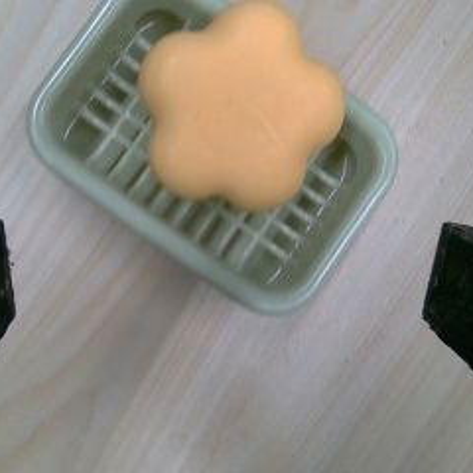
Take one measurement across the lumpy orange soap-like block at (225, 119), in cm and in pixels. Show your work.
Real size ≈ 5.7 cm
Endpoints: (151, 156), (330, 69)
Apparent size = √((330 − 151)² + (156 − 69)²) = 199 px
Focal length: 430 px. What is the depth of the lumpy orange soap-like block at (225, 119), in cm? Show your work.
Distance = focal length × real size / apparent size = 430 × 5.7 / 199 = 12.3 cm
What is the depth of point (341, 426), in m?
0.19
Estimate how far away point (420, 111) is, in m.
0.19
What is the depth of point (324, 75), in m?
0.12
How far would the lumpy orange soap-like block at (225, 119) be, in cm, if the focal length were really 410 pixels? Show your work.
Distance = focal length × real size / apparent size = 410 × 5.7 / 199 = 11.7 cm
